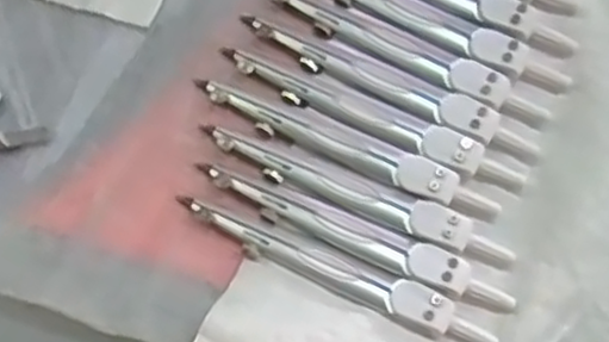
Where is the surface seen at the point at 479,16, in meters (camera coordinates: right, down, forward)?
(0.071, -0.063, 0.338)

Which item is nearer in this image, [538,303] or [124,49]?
[538,303]

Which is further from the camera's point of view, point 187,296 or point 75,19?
point 75,19

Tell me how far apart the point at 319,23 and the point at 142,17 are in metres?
0.07

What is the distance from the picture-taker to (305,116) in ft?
1.10

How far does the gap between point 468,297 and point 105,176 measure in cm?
15.0

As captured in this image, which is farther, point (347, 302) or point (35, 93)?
point (35, 93)

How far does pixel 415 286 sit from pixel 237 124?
0.316 ft

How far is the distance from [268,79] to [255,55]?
0.040 feet

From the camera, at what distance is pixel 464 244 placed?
31.1 cm

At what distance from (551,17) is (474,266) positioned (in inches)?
4.26

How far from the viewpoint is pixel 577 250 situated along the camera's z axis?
30.4 cm

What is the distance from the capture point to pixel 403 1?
34.7cm

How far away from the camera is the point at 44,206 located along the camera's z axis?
1.086 ft

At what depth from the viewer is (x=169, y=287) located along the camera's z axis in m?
0.31

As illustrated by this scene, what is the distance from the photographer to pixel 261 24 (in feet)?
1.14

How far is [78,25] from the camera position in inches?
14.05

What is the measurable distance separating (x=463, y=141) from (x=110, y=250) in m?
0.14

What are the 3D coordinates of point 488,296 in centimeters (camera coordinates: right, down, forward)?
(6.8, 4.6, 30.5)

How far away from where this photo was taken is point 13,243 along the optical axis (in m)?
0.32

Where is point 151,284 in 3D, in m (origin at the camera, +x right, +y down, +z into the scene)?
(-0.056, 0.042, 0.311)
